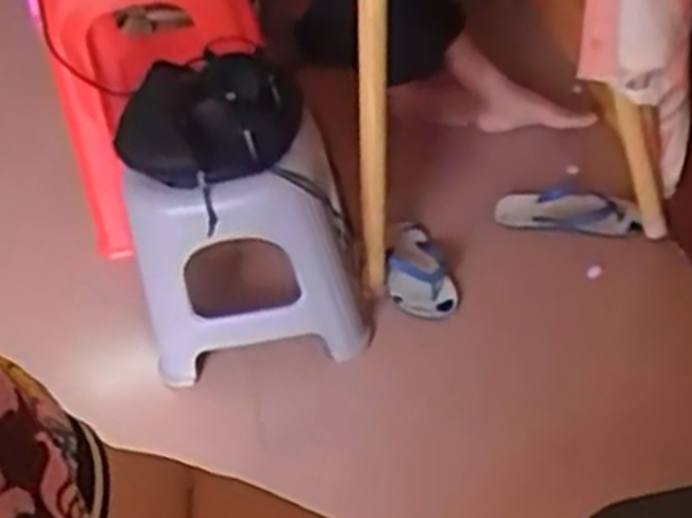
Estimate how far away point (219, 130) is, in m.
1.376
